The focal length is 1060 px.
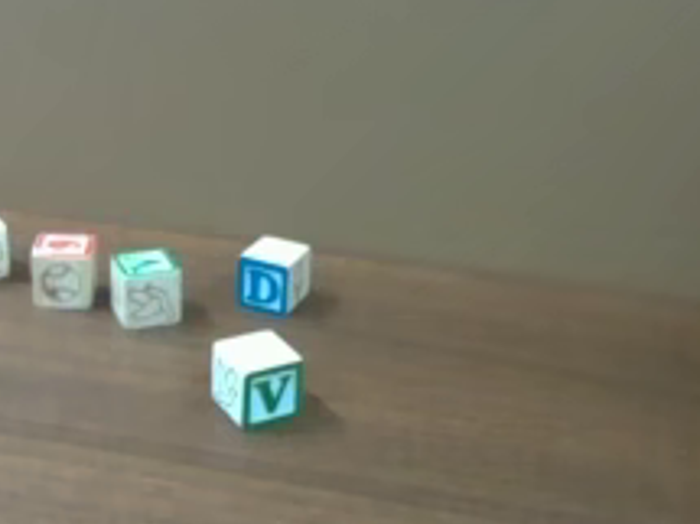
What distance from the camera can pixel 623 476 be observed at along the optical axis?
45.1 cm

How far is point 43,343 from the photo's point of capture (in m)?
0.52

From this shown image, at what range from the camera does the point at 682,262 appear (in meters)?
0.61

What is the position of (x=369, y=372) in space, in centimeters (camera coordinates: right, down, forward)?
(1.0, 5.4, 51.3)

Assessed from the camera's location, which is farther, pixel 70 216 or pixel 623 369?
pixel 70 216

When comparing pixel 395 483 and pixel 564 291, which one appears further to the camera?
pixel 564 291

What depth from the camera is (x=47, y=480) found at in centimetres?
42.0

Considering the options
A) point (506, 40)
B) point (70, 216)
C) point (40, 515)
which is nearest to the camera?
point (40, 515)

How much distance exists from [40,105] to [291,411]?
0.907ft

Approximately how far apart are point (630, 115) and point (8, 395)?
355mm

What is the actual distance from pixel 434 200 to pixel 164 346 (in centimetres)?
18.9

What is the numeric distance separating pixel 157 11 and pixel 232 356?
234 millimetres

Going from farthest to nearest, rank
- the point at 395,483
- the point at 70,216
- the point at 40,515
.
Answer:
1. the point at 70,216
2. the point at 395,483
3. the point at 40,515

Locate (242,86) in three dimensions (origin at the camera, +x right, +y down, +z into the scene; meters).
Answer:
(-0.061, -0.101, 0.610)

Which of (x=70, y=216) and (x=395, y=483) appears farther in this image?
(x=70, y=216)

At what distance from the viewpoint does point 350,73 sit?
597 millimetres

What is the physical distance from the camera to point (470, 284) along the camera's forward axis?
2.022 ft

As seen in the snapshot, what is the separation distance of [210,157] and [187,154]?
1.4cm

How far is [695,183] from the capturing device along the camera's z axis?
1.945 ft

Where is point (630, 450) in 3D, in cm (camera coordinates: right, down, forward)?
(12.6, 8.5, 47.0)

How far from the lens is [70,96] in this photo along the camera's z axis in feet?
2.06

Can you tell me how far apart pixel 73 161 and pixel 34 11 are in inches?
3.56

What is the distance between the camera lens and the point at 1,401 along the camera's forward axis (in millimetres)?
466
